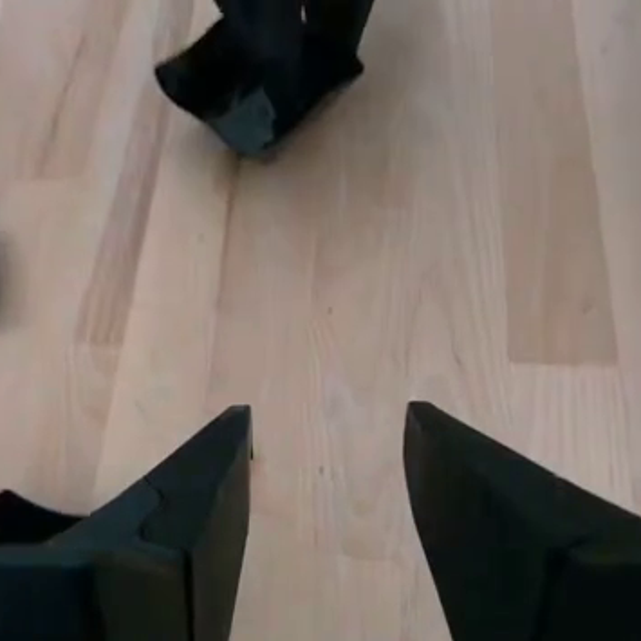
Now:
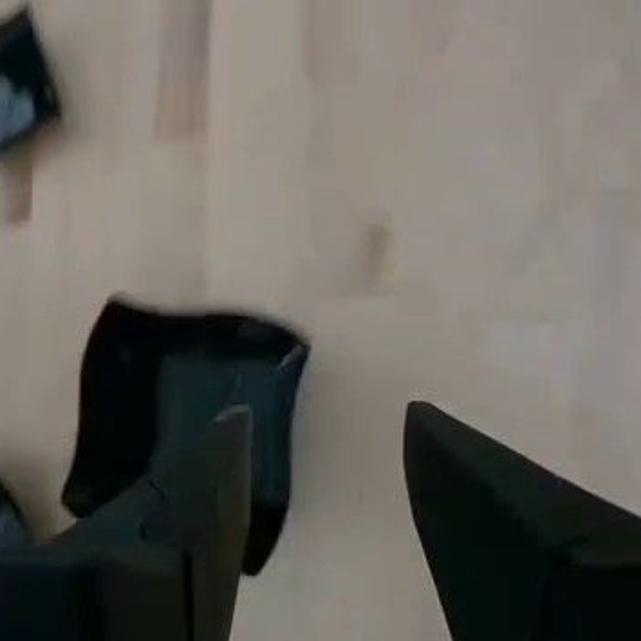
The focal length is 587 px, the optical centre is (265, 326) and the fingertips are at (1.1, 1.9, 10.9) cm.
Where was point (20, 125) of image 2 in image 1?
out of view
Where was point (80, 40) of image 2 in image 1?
[26, 244]
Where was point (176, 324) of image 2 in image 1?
[61, 522]
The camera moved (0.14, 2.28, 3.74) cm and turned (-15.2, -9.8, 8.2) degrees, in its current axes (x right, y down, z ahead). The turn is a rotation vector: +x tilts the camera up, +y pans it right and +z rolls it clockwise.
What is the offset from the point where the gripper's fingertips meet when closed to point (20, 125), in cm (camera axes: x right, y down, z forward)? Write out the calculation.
Match in image 1: out of view, so can't triangulate
Depth ~ 28.3 cm
Right of the camera = (x - centre x) * depth / focal length = (20 - 265) * 28.3 / 587 = -11.8 cm
Down from the camera = (y - centre y) * depth / focal length = (125 - 326) * 28.3 / 587 = -9.7 cm
From the fingertips = (right, down, depth) - fingertips = (-11.8, -9.7, 28.3) - (1.1, 1.9, 10.9) = (-12.9, -11.6, 17.4) cm
If I closed now, would that point be between the fingertips? no
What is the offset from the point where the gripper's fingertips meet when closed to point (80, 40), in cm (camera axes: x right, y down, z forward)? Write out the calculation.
Match in image 1: (26, 244)
Lens distortion: small
Corrected for the turn = (26, 244) rotated by (15.2, 9.8, -8.2) degrees = (105, 114)
Shift in y = 114 - 40 = 74 px
Pixels from centre = 114 - 326 = -212 px
Depth = (focal length * move down - pixels from centre * move ahead) / shift = (587 * 2.28 - (-212) * 3.74) / 74 = (1338.36 - (-792.88)) / 74 = 2131.24 / 74 = 28.8 cm
Right of the camera ~ -9.2 cm
Down from the camera ~ -14.2 cm
From the fingertips = (right, down, depth) - fingertips = (-9.2, -14.2, 28.8) - (1.1, 1.9, 10.9) = (-10.3, -16.1, 17.9) cm
If I closed now, would that point be between the fingertips? no
